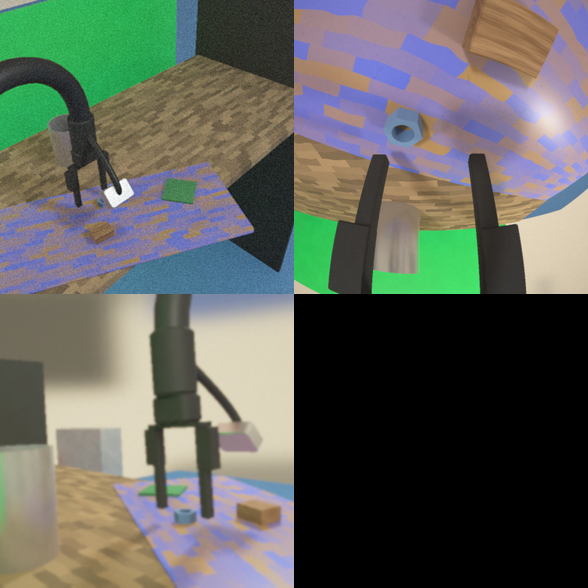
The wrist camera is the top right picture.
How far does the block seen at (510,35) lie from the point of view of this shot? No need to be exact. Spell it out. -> two inches
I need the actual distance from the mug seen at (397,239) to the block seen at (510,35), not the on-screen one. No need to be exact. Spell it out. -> ten inches
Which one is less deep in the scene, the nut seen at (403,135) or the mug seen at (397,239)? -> the nut
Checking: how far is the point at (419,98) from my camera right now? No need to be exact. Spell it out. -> four inches
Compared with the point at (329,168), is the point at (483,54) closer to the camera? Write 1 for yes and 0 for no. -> 1
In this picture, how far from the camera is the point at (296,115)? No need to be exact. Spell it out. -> four inches
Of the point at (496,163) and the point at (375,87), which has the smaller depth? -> the point at (375,87)
